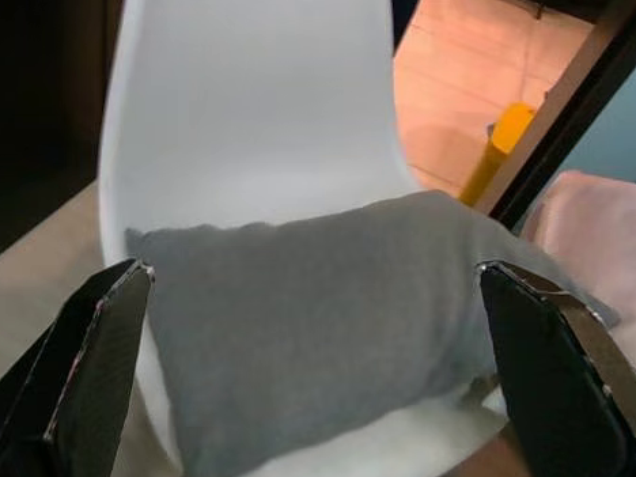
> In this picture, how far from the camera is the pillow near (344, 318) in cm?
I'd estimate 45.9 cm.
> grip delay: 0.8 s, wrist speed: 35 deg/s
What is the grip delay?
The grip delay is 0.8 s.
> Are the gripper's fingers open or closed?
Open, spread apart
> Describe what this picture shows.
A gripper's two dark fingers reach toward a grey cloth item resting on a smooth white chair, with a tiled floor and a yellow object in the background.
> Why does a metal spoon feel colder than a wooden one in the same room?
Metal conducts heat away from your hand faster than wood does.
